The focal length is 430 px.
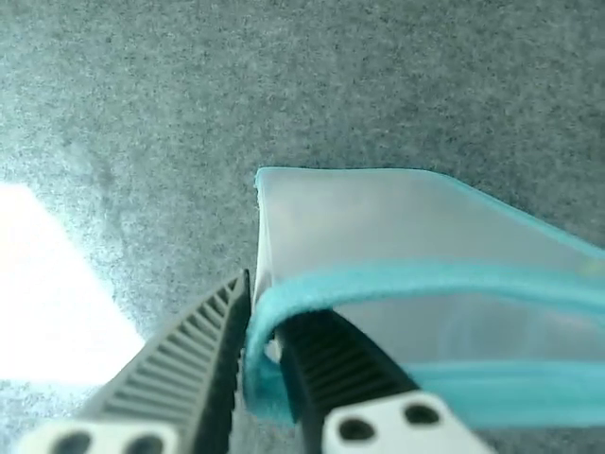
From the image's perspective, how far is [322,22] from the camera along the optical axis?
0.286 metres

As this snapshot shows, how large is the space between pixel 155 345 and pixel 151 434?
0.030 metres

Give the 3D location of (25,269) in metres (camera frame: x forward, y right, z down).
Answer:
(0.278, -0.180, 0.025)

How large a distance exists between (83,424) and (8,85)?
0.985 ft

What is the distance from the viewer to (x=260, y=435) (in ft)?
0.886

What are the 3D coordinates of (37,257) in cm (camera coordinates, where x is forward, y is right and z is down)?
(27.8, -17.2, 1.8)

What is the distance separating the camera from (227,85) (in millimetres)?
284

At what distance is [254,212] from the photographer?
0.910 ft

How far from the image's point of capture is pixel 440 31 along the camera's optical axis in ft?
0.931

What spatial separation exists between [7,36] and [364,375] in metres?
0.338

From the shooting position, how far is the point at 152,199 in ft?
0.916

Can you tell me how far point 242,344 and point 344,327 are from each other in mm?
27

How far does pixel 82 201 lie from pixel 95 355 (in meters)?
0.099

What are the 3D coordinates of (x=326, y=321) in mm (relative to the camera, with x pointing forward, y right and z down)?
(110, 6, 23)

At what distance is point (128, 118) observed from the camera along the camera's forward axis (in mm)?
284

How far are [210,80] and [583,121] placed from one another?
245 millimetres

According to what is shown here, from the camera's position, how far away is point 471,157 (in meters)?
0.277

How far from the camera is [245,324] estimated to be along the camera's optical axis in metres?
0.118
